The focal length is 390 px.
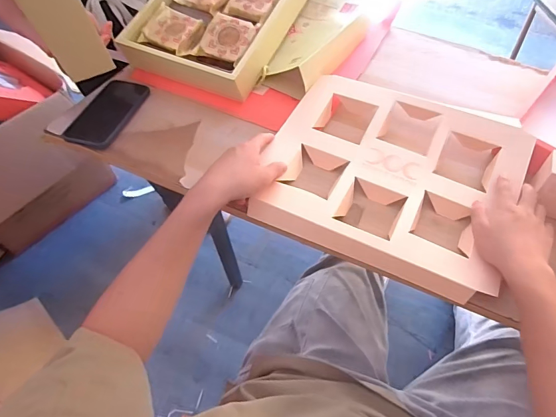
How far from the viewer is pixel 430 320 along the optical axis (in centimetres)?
117.2

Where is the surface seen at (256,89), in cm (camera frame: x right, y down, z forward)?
(-3.5, -22.1, 71.8)

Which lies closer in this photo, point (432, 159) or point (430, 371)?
point (432, 159)

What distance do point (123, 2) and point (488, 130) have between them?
0.70 meters

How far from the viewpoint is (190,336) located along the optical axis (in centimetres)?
119.9

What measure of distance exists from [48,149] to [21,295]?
20.73 inches

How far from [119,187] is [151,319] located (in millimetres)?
1117

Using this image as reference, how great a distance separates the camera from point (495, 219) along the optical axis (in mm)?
477

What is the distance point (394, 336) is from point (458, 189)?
74.2 cm

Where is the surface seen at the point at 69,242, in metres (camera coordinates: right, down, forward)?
(-0.694, 0.111, 1.451)

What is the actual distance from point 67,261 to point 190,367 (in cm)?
58.4

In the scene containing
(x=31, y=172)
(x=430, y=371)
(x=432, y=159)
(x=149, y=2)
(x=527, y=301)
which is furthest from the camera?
(x=31, y=172)

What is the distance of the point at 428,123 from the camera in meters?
0.64

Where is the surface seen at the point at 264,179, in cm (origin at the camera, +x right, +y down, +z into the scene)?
(-1.5, -4.1, 54.6)

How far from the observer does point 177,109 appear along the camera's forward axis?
0.70 meters

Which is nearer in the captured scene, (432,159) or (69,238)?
(432,159)

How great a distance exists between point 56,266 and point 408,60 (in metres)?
1.29

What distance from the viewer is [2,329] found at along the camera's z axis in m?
1.25

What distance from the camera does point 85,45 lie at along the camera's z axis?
0.56 meters

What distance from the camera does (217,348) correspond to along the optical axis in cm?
119.2

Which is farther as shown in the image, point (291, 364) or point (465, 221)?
point (291, 364)

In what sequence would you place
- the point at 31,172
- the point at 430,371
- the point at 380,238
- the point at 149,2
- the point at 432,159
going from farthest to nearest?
the point at 31,172 → the point at 149,2 → the point at 430,371 → the point at 432,159 → the point at 380,238

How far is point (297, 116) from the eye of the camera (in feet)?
2.13
